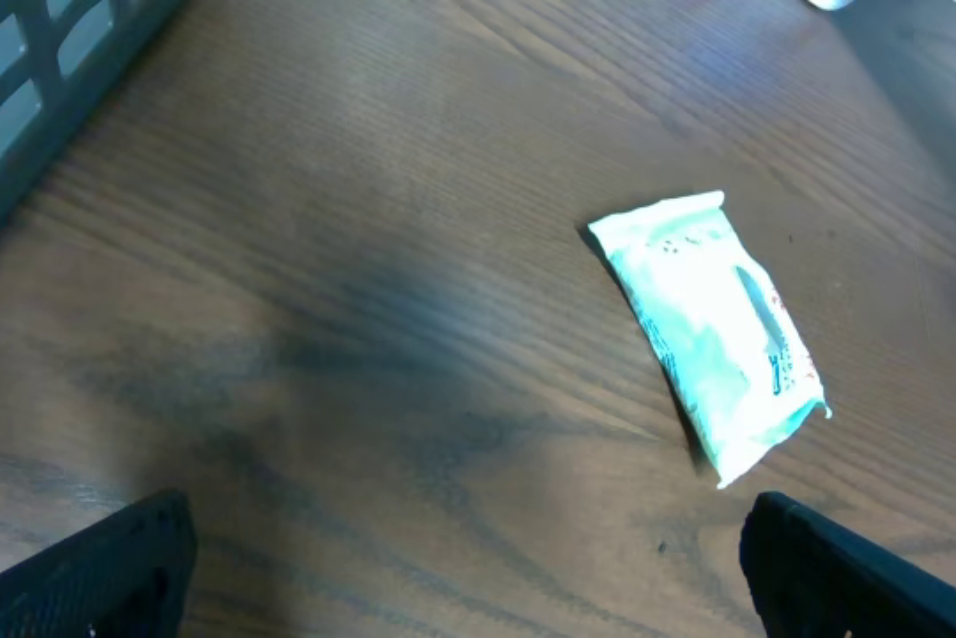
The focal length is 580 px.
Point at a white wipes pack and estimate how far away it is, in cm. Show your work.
Location: (705, 302)
Edge pixels: (655, 204), (776, 444)
Size in pixels = √((776 - 655)² + (444 - 204)²) = 269 px
Actual size ≈ 11.9 cm
Depth = focal length · actual size / size in pixels = 580 · 11.9 / 269 = 25.7 cm
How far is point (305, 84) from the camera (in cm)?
23.4
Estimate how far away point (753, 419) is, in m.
0.234
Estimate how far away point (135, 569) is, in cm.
8.2
